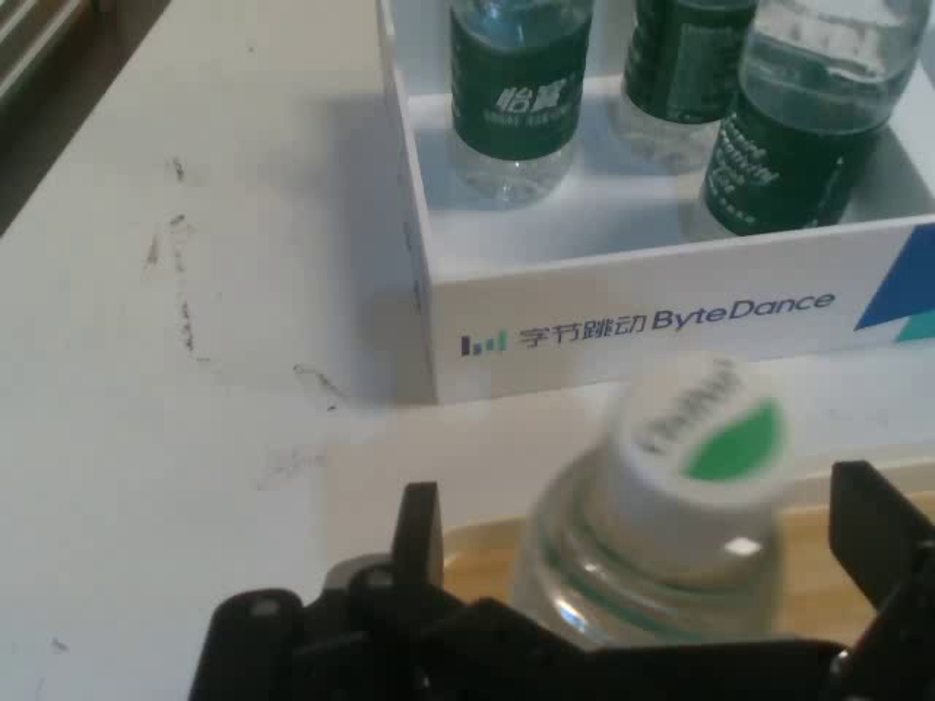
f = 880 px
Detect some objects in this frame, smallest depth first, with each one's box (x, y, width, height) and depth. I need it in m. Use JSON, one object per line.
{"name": "white cardboard box", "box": [377, 0, 558, 402], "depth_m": 0.316}
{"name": "light wooden tray", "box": [444, 492, 491, 154], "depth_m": 0.320}

